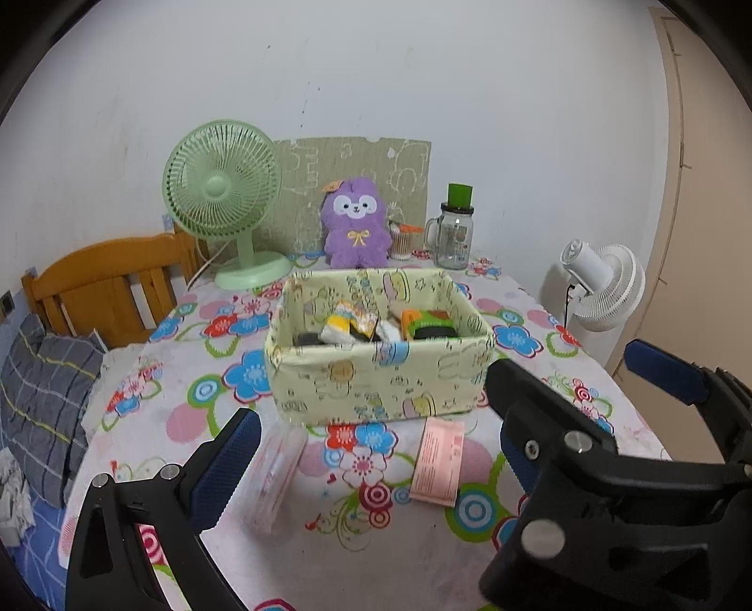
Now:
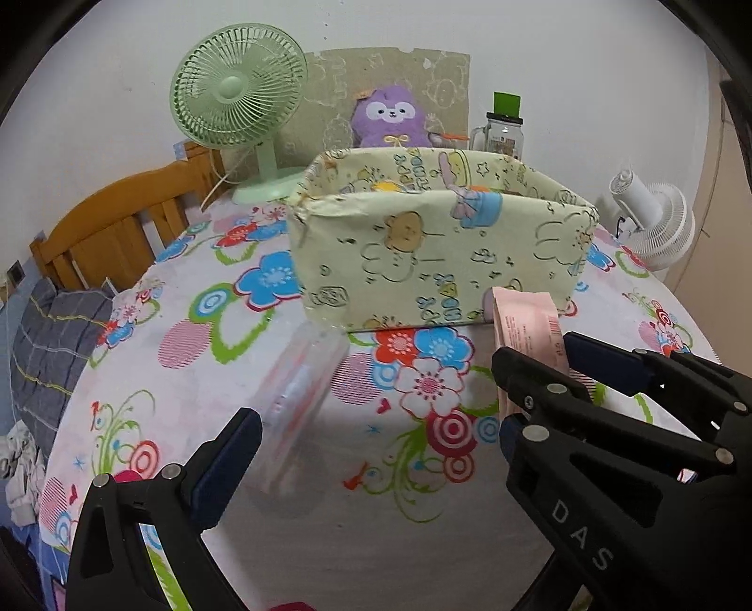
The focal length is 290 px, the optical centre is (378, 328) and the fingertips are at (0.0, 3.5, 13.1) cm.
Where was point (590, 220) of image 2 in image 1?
[486, 346]
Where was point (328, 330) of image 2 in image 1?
[294, 426]
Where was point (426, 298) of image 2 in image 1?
[360, 407]
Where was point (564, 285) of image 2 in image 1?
[468, 391]
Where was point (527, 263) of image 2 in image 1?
[434, 382]
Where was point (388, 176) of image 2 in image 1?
[342, 294]
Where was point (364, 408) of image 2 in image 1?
[318, 480]
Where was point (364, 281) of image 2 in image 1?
[317, 398]
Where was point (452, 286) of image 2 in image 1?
[378, 399]
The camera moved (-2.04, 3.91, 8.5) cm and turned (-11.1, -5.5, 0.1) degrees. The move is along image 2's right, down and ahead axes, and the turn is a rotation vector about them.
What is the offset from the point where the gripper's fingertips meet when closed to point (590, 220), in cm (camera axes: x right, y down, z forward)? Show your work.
Match in image 1: (486, 346)
Lens distortion: too large to triangulate
Depth ~ 13.9 cm
Right of the camera ~ 13.5 cm
Down from the camera ~ -6.9 cm
From the fingertips = (right, down, depth) - fingertips = (13.5, -6.9, 13.9) - (0.0, 3.5, 13.1) = (13.5, -10.4, 0.8) cm
If I closed now, would that point be between the fingertips? no
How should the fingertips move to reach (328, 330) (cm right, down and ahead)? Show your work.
Match in image 1: (294, 426)
Lens distortion: too large to triangulate
Depth ~ 19.3 cm
Right of the camera = (x - centre x) * depth / focal length = (328 - 378) * 19.3 / 290 = -3.3 cm
Down from the camera = (y - centre y) * depth / focal length = (330 - 328) * 19.3 / 290 = 0.1 cm
From the fingertips = (right, down, depth) - fingertips = (-3.3, 0.1, 19.3) - (0.0, 3.5, 13.1) = (-3.3, -3.4, 6.2) cm
If I closed now, would that point be between the fingertips? no
